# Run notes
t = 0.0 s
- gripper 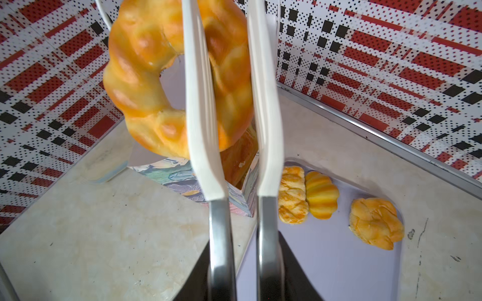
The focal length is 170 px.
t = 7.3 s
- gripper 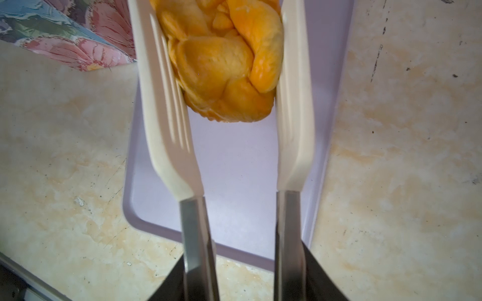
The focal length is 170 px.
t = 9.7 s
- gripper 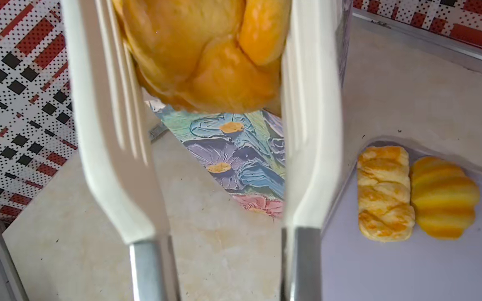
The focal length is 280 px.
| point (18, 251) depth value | 512 mm |
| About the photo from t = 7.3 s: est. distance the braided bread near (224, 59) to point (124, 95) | 254 mm |
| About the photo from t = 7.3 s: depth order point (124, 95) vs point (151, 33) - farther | point (124, 95) |
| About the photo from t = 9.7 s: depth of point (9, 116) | 506 mm |
